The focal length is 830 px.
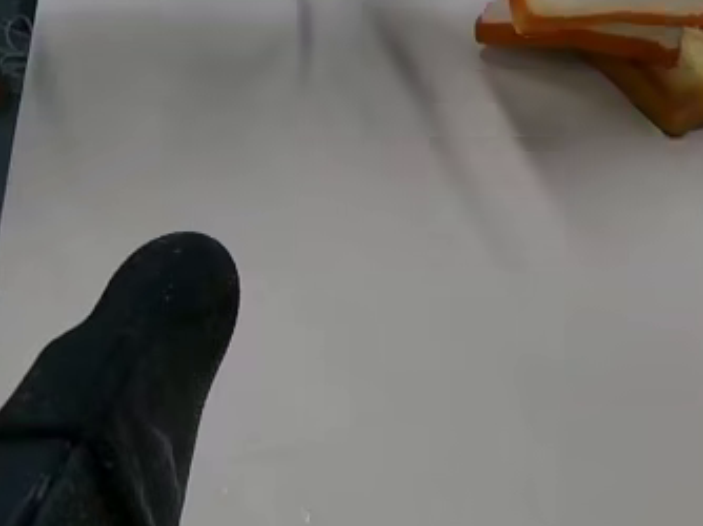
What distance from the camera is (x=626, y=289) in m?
0.33

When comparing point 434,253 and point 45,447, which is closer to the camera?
point 45,447

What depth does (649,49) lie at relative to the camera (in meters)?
0.41

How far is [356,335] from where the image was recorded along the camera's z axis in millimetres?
300

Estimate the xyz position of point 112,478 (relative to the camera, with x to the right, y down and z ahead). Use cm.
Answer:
(-1.9, 1.8, 6.9)

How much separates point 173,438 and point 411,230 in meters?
0.26

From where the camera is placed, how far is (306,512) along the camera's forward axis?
0.825 feet

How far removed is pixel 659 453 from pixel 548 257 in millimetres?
95

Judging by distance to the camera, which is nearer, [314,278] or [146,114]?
[314,278]

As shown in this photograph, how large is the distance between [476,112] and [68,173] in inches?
7.48

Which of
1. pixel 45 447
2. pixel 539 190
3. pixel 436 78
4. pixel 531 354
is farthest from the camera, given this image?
pixel 436 78

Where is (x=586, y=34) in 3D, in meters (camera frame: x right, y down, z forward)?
(0.119, -0.116, 0.408)

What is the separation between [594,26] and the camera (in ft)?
1.25

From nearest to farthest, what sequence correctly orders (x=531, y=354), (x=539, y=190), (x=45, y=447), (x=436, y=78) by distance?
(x=45, y=447) < (x=531, y=354) < (x=539, y=190) < (x=436, y=78)

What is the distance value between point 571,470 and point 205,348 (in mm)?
200

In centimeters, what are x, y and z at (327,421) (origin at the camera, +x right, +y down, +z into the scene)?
(-0.7, 5.2, 27.4)

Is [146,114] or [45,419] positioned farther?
[146,114]

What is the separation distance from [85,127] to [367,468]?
0.684ft

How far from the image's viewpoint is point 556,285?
0.32 metres

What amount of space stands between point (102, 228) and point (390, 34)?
0.652 feet

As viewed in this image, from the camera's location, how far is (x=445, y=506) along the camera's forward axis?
0.26 m

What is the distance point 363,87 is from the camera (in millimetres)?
411

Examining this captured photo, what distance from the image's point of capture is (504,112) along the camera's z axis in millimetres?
406
